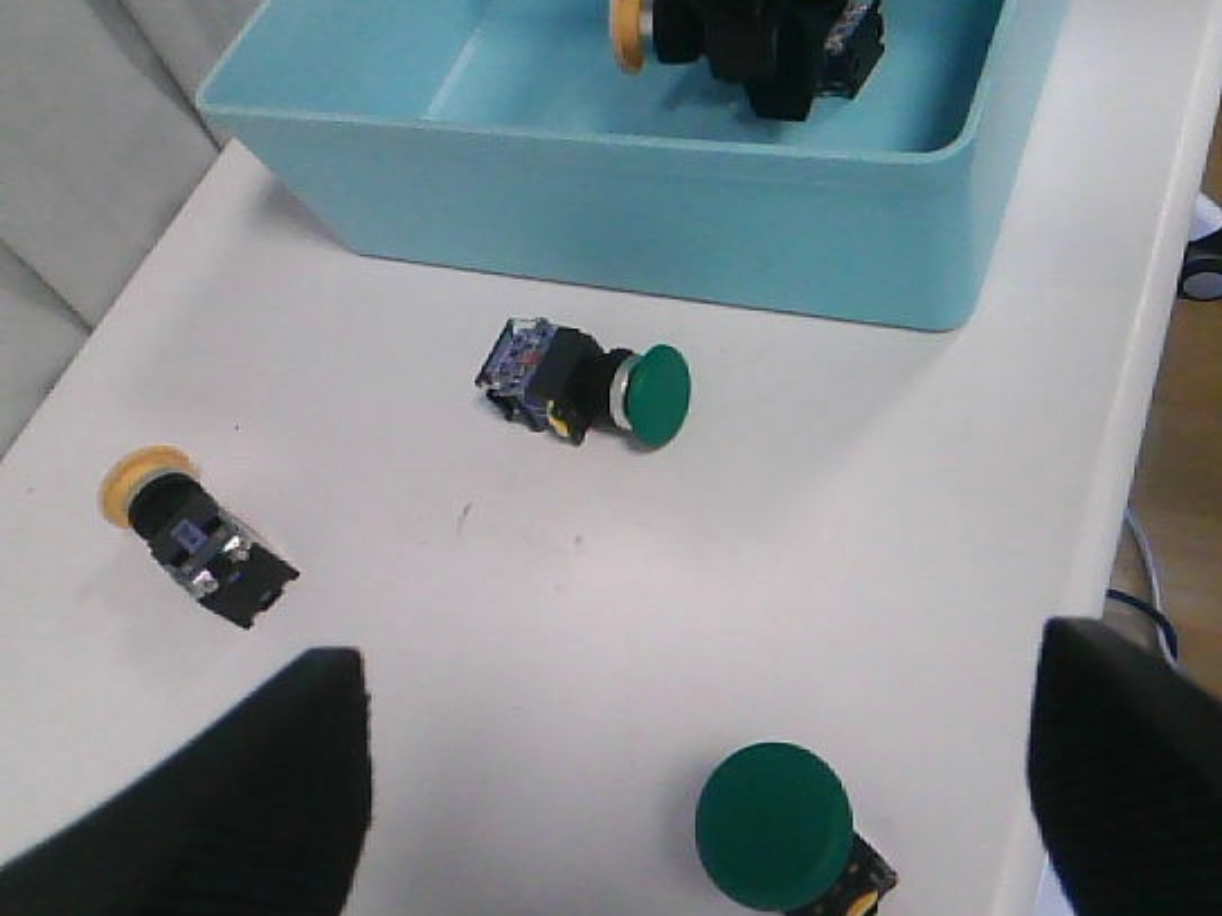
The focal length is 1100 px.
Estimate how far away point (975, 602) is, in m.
0.354
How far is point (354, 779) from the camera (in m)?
0.100
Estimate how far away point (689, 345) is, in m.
0.439
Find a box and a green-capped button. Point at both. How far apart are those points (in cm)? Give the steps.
Box: at (428, 84), depth: about 55.4 cm
Green-capped button: at (773, 811), depth: about 26.2 cm
Difference across the image: about 30.5 cm
Depth difference = 55.4 - 26.2 = 29.2 cm
Total distance = sqrt(difference across the image^2 + depth difference^2) = sqrt(30.5^2 + 29.2^2) = 42.2 cm
